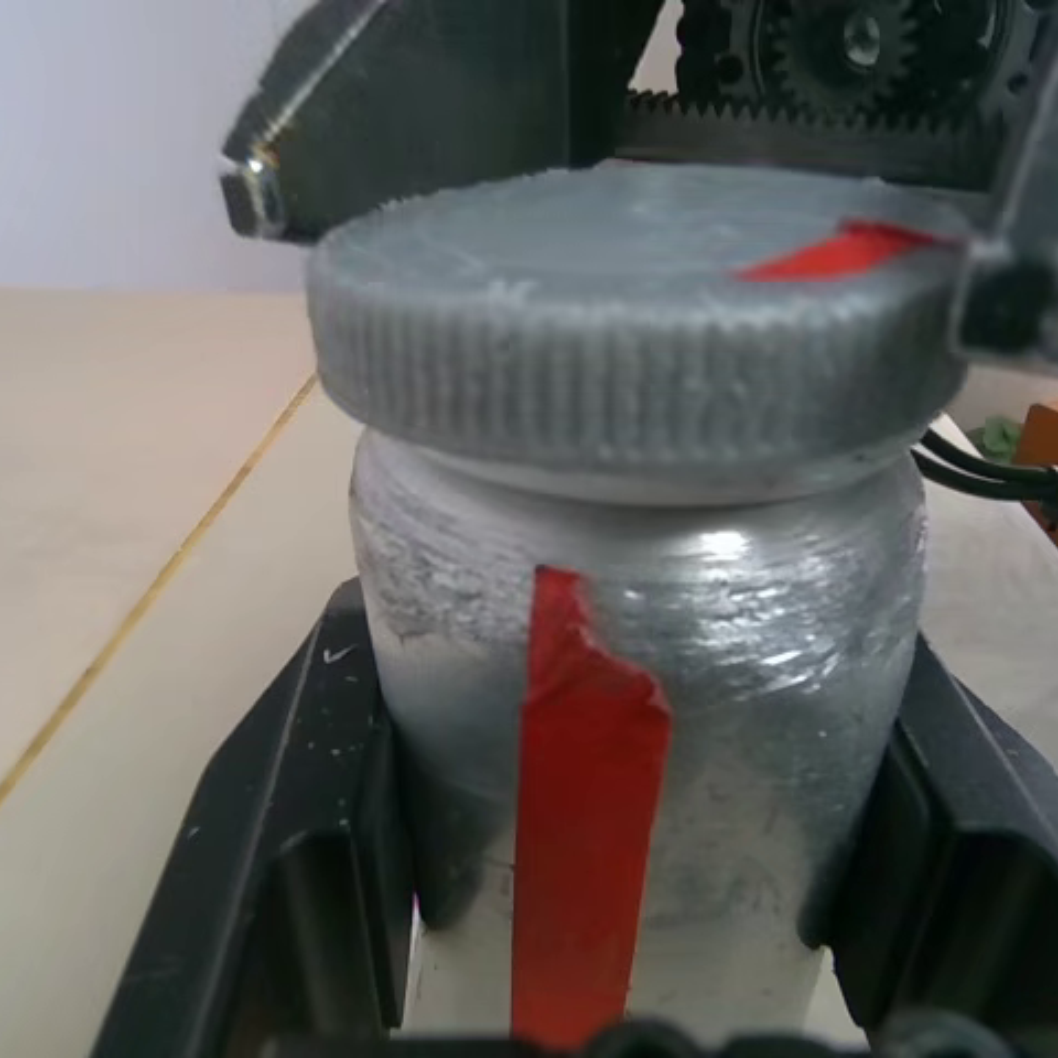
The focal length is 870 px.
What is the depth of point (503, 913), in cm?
6.8
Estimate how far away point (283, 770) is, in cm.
6.2
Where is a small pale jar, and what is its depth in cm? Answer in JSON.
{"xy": [633, 730], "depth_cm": 5.6}
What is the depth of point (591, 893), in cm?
6.2
